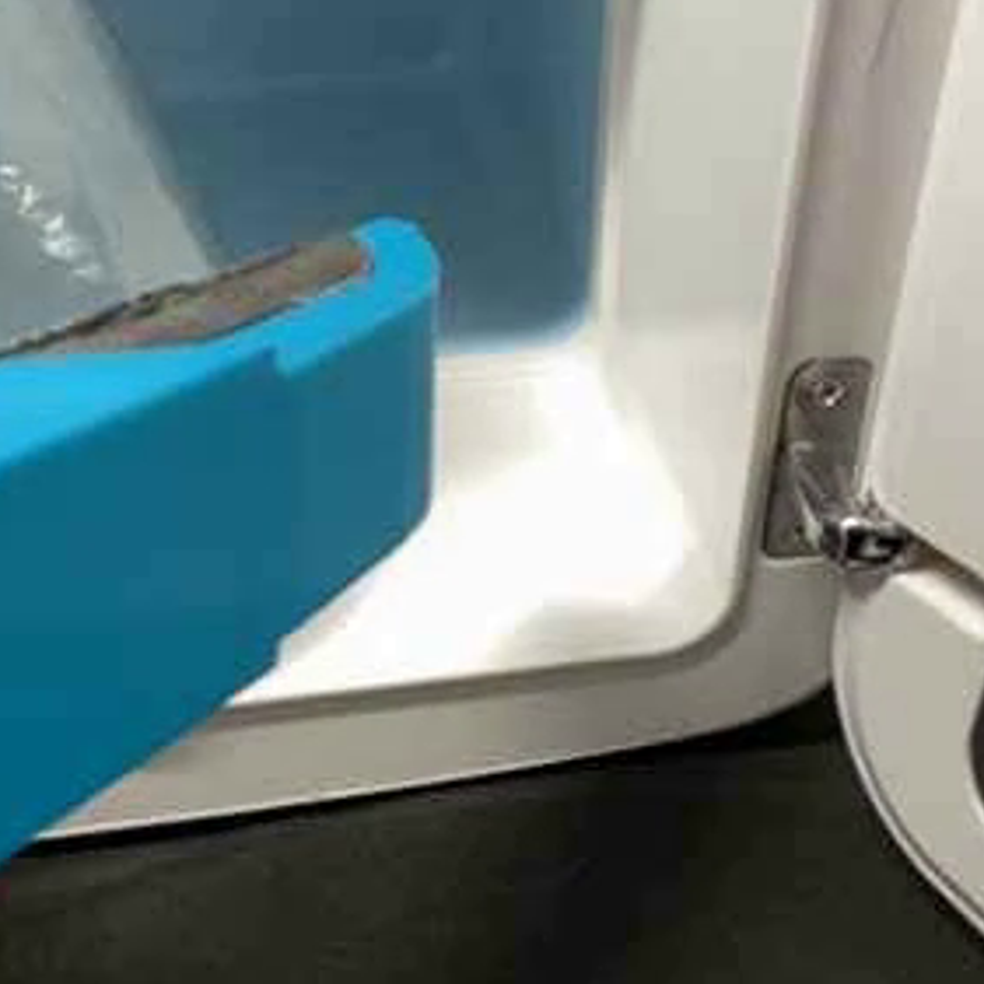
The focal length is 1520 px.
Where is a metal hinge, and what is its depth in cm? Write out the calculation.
Pixel: (828, 520)
Edge pixels: (838, 358), (838, 565)
Apparent span = 565 - 358 = 207 px
Physical span: about 2.8 cm
Depth = focal length * physical span / apparent span = 1520 * 2.8 / 207 = 20.6 cm
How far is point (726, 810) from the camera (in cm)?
24.5
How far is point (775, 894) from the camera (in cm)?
23.4
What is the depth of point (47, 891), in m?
0.238
